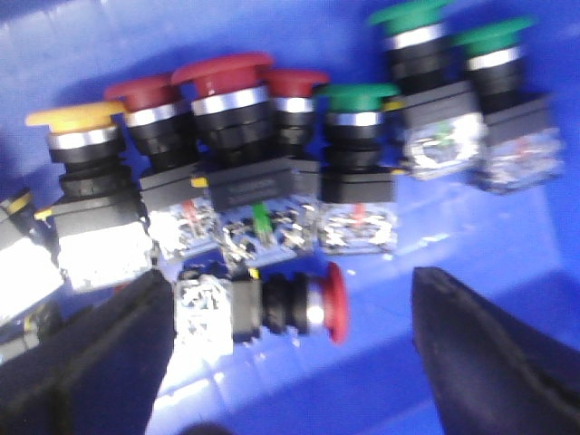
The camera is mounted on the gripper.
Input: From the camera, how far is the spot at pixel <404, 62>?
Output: 19.9 centimetres
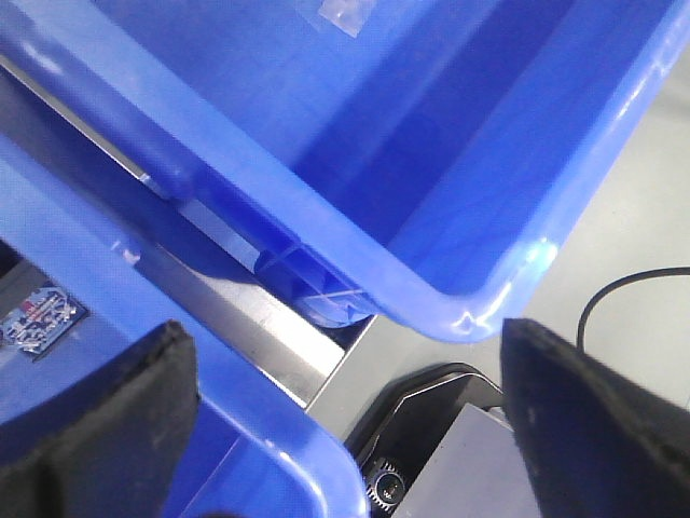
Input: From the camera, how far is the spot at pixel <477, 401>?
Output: 100.7 centimetres
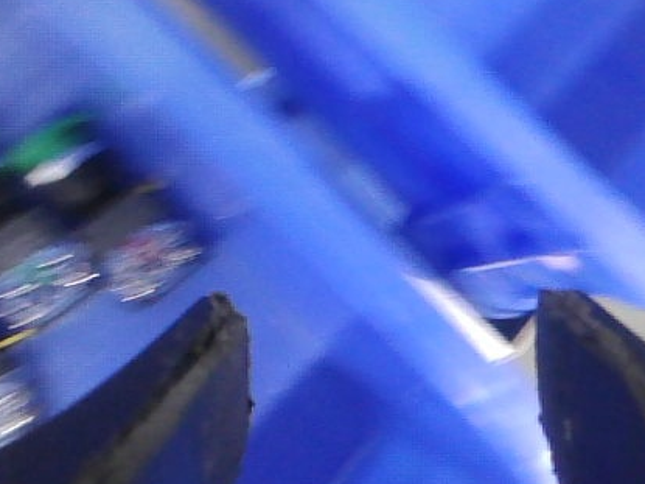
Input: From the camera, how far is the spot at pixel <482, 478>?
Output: 21.8 centimetres
